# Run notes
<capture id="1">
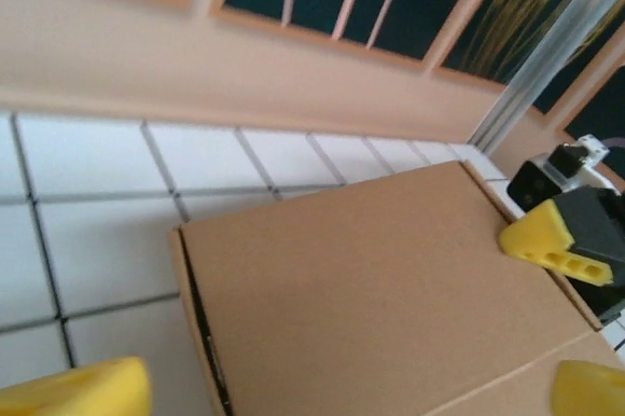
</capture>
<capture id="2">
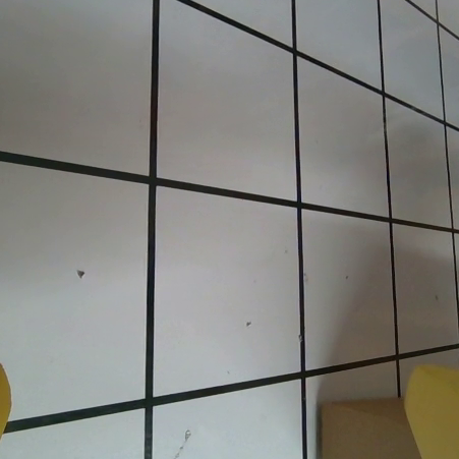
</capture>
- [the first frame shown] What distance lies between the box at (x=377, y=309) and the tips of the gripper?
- approx 131 mm
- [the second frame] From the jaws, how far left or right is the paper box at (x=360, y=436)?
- About 85 mm right.
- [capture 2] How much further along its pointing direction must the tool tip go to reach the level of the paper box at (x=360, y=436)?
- Close to 79 mm.
